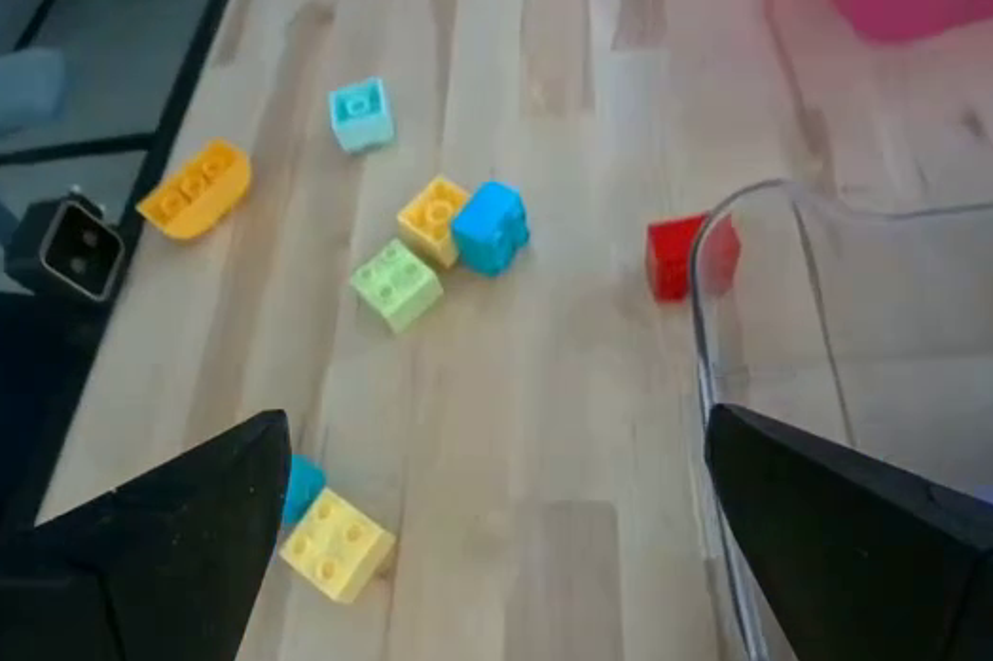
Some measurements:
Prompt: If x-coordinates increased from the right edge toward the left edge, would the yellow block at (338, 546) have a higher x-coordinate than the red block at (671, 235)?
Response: Yes.

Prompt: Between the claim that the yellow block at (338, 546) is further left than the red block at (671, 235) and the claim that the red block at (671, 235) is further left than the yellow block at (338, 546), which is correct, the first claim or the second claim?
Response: The first claim.

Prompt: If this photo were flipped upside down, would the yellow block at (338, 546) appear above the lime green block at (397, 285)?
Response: Yes.

